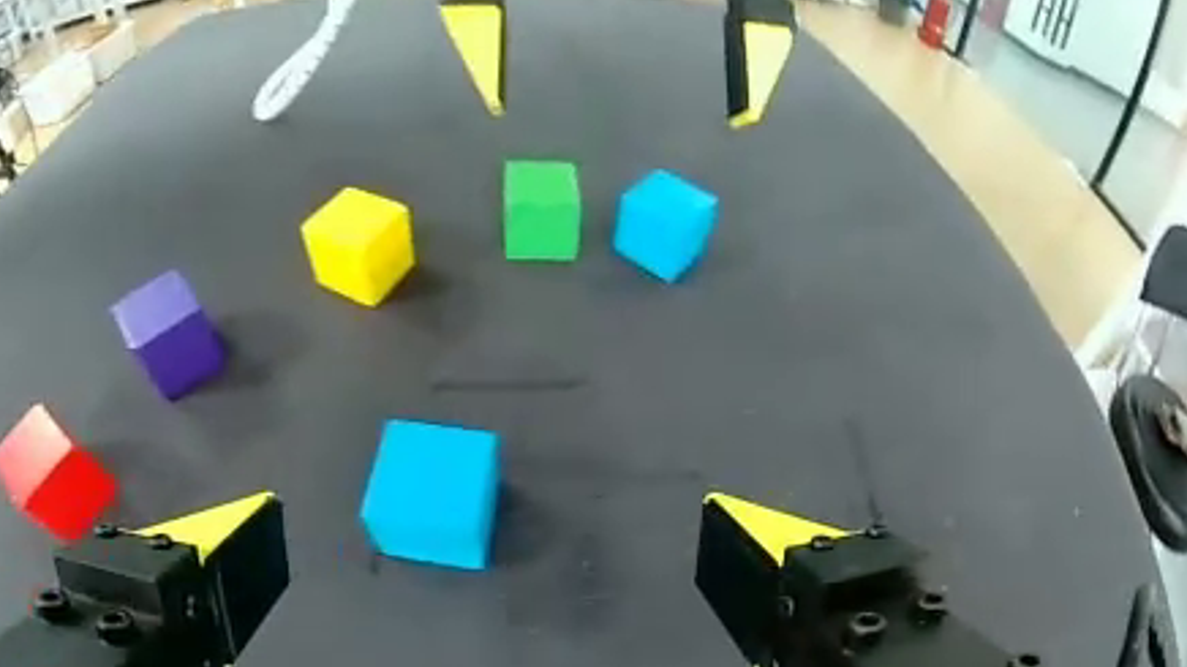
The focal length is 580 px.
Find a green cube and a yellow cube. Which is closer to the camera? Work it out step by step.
Green cube: at (540, 191), depth: about 22.8 cm
Yellow cube: at (360, 232), depth: about 20.7 cm
Compare the depths: 20.7 < 22.8
Closer: yellow cube
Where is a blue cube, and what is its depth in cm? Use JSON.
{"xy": [668, 213], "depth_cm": 22.0}
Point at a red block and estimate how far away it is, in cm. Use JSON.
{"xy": [50, 477], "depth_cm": 12.9}
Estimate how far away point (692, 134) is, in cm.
32.1
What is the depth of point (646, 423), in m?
0.186
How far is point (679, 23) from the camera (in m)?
0.470
